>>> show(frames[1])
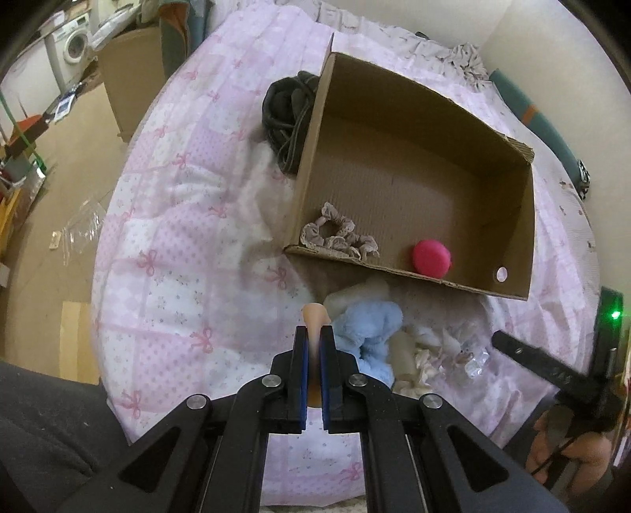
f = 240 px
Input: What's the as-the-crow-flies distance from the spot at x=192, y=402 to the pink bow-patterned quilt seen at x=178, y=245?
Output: Straight line: 17.6 centimeters.
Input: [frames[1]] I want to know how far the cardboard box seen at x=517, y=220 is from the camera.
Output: It's 22.9 centimeters away.
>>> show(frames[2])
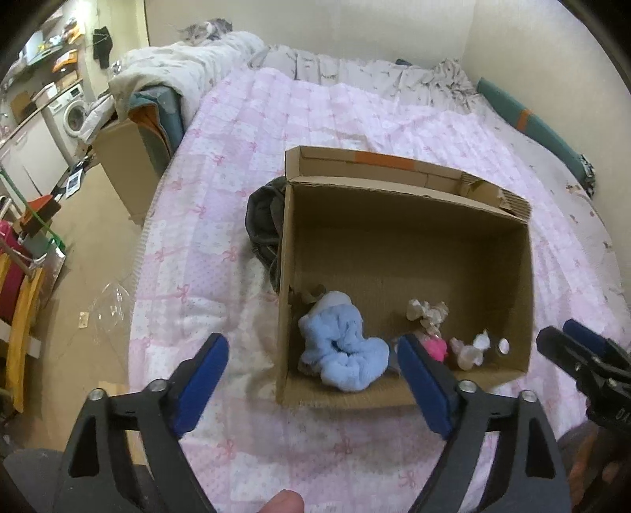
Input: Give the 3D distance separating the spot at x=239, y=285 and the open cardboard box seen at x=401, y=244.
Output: Just about 21.7 centimeters.
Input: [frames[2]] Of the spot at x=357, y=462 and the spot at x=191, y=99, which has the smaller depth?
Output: The spot at x=357, y=462 is closer to the camera.
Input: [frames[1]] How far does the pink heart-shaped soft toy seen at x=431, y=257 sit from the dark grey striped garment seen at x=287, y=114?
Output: I get 24.8 centimeters.
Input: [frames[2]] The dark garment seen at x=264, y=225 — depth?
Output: Roughly 31.6 centimeters from the viewpoint.
